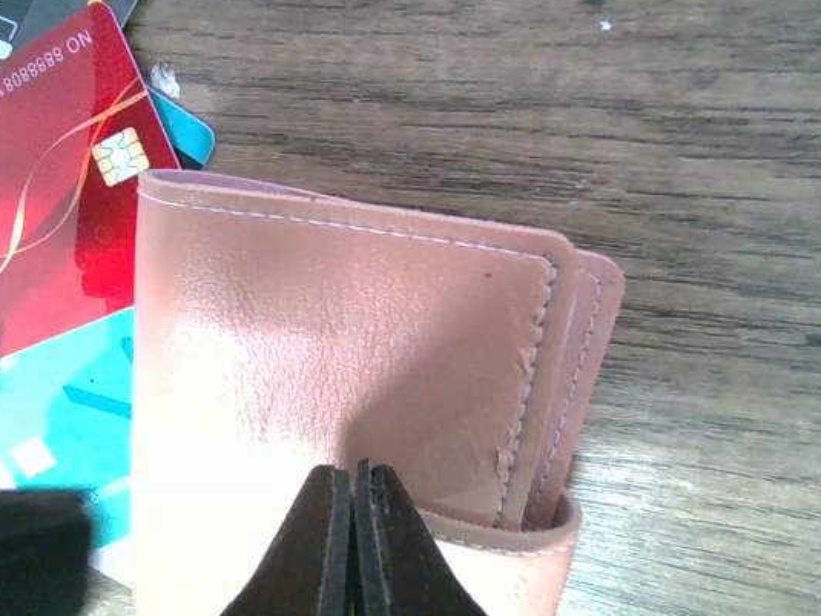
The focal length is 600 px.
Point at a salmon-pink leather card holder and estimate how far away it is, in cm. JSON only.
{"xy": [330, 332], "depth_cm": 9.1}
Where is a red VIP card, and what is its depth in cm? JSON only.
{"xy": [0, 209], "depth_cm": 12.7}
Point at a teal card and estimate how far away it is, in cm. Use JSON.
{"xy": [39, 409], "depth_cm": 13.6}
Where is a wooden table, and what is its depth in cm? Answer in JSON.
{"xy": [545, 56], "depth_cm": 9.1}
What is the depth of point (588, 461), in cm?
10.4
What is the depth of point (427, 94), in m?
0.097
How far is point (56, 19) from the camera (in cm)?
11.3
